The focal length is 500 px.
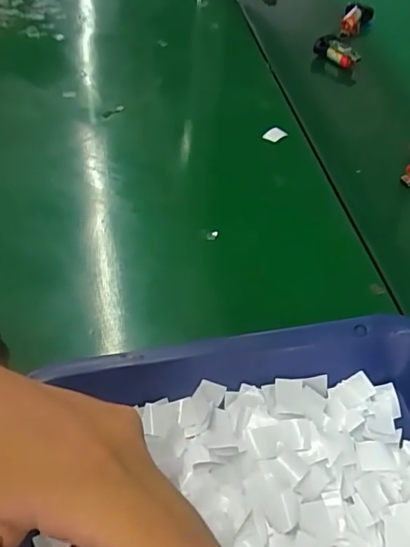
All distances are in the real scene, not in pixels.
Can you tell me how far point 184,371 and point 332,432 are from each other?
0.084 meters

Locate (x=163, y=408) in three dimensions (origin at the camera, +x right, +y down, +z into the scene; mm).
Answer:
(-22, 72, 275)

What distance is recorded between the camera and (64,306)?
0.333m

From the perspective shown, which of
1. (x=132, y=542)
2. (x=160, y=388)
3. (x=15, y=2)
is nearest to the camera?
(x=132, y=542)

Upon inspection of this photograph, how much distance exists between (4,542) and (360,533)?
163mm

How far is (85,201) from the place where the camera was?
14.89 inches

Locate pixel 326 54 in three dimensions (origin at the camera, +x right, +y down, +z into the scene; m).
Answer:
(0.129, -0.233, 0.506)

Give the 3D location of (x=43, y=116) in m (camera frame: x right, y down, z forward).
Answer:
(-0.150, -0.147, 0.466)

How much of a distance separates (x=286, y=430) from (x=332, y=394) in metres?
0.039

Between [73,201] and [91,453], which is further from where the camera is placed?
[73,201]

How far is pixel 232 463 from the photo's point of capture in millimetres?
255

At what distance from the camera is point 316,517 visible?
242 millimetres

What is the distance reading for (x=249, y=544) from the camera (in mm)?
232

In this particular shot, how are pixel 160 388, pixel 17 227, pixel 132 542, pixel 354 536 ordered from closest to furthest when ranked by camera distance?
pixel 132 542, pixel 354 536, pixel 160 388, pixel 17 227

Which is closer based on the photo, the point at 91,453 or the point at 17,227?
the point at 91,453

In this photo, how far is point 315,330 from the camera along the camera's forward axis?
0.281 m

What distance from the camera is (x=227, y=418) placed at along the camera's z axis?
274 millimetres

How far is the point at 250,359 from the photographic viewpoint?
0.905 feet

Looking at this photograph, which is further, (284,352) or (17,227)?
(17,227)

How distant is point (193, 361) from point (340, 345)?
8.4cm

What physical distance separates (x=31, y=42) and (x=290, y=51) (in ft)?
1.412

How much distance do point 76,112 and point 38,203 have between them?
0.127 m

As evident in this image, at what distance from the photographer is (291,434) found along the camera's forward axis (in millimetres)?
261
